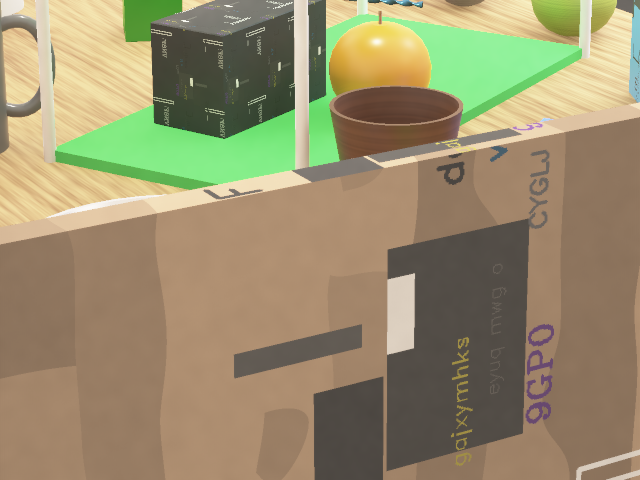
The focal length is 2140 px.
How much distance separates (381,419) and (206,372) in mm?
109

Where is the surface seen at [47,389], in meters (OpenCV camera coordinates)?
(-0.123, 0.068, 0.967)

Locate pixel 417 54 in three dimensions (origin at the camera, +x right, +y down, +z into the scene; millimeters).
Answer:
(71, -136, 1566)

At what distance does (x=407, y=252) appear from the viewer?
1047 millimetres

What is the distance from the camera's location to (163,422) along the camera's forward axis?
1005 millimetres

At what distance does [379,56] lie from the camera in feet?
5.098

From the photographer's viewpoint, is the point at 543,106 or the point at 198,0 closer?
the point at 543,106

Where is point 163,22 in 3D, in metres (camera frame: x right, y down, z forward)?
(-0.114, -0.158, 1.557)

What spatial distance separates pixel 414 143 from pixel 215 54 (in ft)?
0.729

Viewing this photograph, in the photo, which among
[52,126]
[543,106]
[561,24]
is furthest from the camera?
[561,24]

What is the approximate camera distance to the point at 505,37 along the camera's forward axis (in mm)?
1802

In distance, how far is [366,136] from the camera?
137.2 cm

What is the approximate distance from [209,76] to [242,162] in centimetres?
7.8

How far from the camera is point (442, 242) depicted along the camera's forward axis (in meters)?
1.056

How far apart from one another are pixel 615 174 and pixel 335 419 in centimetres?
19.4

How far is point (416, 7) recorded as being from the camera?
193.0 cm

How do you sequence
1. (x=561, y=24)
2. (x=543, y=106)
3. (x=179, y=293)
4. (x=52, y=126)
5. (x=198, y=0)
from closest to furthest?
(x=179, y=293)
(x=52, y=126)
(x=543, y=106)
(x=561, y=24)
(x=198, y=0)

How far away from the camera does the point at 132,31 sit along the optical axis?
5.985ft

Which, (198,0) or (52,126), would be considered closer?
(52,126)

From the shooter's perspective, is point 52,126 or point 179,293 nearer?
point 179,293

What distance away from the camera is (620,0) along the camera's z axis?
4543mm

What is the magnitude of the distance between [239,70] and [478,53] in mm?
283

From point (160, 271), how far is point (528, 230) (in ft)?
0.680
